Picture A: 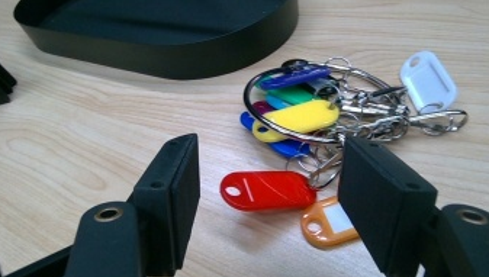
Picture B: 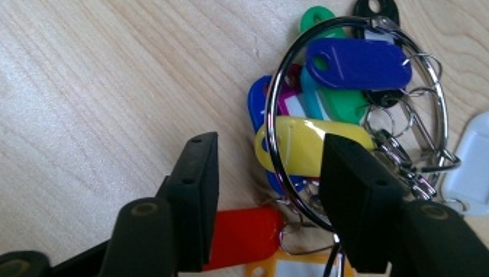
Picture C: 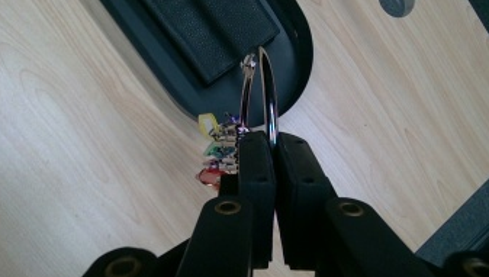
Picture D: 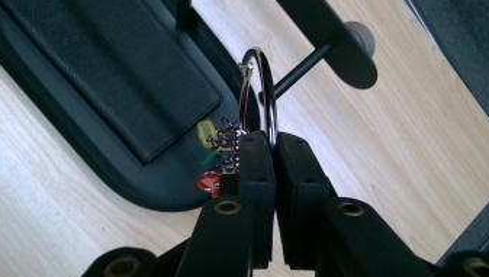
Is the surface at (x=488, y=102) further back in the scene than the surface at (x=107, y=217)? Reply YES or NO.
YES
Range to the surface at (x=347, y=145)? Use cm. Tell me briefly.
The depth at the surface at (x=347, y=145) is 34.2 cm.
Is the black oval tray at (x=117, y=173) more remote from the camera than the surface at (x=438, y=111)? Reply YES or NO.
NO
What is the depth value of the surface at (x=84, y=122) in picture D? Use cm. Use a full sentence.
The distance between the lens and the surface at (x=84, y=122) in picture D is 28.4 cm.
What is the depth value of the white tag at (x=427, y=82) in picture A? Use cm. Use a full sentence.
The depth of the white tag at (x=427, y=82) in picture A is 17.8 cm.
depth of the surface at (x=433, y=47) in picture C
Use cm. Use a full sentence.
The depth at the surface at (x=433, y=47) in picture C is 38.5 cm.
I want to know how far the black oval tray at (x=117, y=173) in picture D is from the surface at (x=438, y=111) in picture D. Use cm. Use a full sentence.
The distance from the black oval tray at (x=117, y=173) in picture D to the surface at (x=438, y=111) in picture D is 36.1 cm.
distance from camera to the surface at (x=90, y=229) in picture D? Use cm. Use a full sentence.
The distance between the camera and the surface at (x=90, y=229) in picture D comes out to 28.1 cm.
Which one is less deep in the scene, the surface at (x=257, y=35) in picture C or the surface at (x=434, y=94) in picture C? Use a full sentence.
Between the surface at (x=257, y=35) in picture C and the surface at (x=434, y=94) in picture C, the one more in the foreground is the surface at (x=257, y=35) in picture C.
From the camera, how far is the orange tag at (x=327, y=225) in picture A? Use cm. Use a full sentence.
From the lens, the orange tag at (x=327, y=225) in picture A is about 13.8 cm away.
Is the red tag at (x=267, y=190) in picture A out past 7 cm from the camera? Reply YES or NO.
YES
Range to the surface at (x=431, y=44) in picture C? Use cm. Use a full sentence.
The distance from the camera to the surface at (x=431, y=44) in picture C is 38.4 cm.
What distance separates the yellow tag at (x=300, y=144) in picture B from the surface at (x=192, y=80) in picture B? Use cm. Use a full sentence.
The distance of the yellow tag at (x=300, y=144) in picture B from the surface at (x=192, y=80) in picture B is about 4.8 cm.
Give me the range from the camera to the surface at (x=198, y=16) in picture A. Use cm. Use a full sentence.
Measured from the camera, the surface at (x=198, y=16) in picture A is 29.9 cm away.
